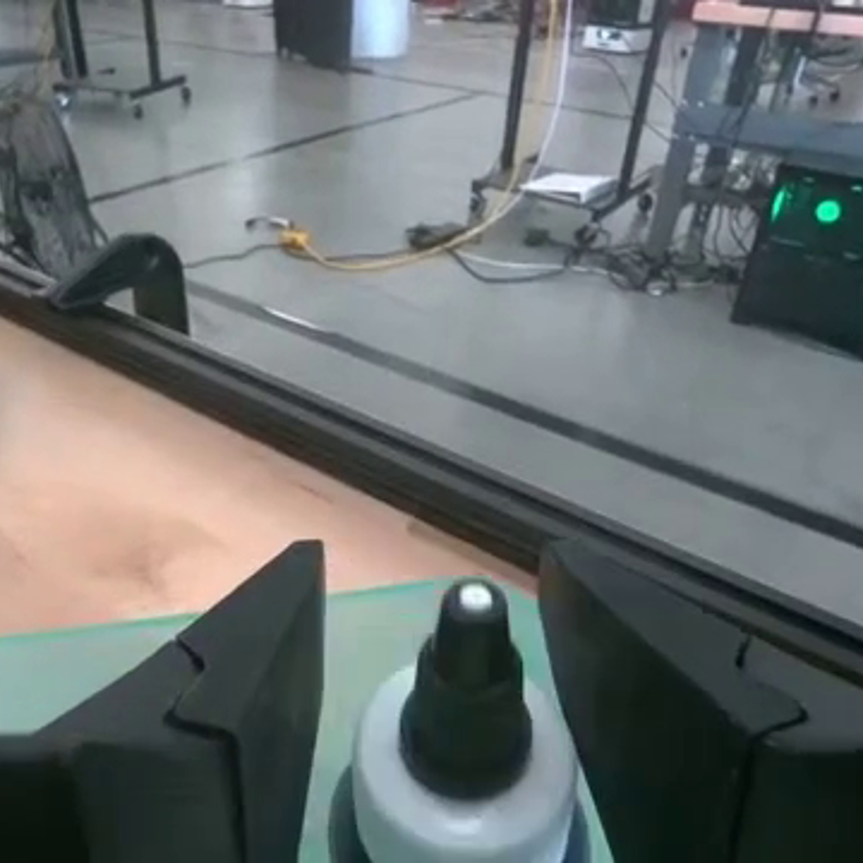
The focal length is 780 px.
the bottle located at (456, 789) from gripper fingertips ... 3.1 centimeters
